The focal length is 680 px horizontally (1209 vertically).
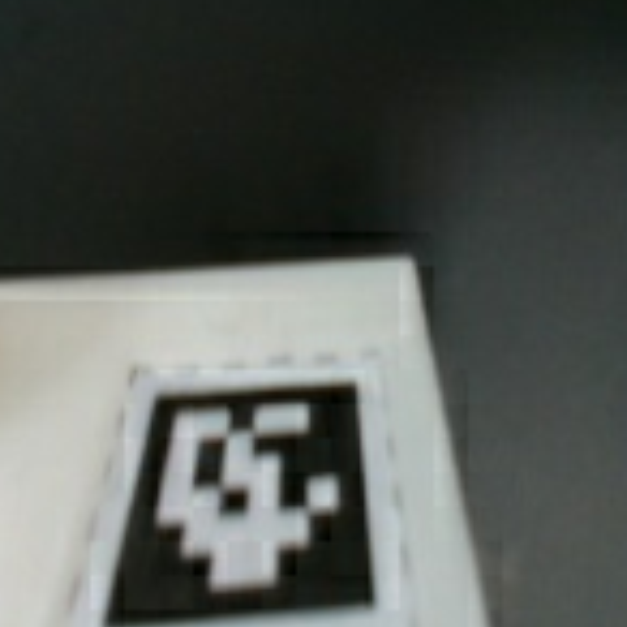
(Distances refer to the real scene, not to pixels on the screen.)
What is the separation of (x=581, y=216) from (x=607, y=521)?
3.1 centimetres

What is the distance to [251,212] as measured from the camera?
0.102m

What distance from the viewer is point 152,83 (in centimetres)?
9.8

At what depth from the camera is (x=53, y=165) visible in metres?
0.101

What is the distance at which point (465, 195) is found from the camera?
3.97 inches

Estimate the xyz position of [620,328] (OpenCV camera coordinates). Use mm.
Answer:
(48, 1, 105)

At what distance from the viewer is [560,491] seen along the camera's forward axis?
0.111 metres

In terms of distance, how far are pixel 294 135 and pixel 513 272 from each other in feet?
0.116

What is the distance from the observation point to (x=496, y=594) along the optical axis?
11.5 centimetres

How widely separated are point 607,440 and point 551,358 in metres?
0.013

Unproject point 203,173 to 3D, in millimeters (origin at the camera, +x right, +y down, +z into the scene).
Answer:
(-16, -12, 101)

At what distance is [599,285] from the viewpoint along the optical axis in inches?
4.07

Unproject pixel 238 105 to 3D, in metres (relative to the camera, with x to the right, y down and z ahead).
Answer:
(-0.011, -0.017, 0.099)

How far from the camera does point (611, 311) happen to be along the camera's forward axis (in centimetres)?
10.4

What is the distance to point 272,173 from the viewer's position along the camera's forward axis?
10.1 centimetres
